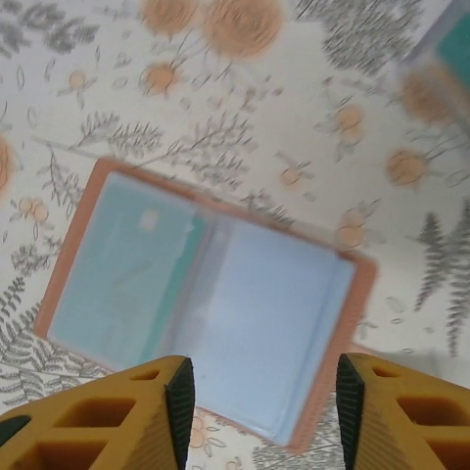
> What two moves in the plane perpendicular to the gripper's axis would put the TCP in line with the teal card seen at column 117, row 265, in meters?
left: 0.080 m, down: 0.036 m
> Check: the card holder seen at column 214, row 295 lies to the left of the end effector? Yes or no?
yes
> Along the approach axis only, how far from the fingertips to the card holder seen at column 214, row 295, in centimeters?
9.3 cm
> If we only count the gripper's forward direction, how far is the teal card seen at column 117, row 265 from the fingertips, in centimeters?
11.1 cm
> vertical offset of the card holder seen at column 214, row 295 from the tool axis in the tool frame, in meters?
down: 0.042 m
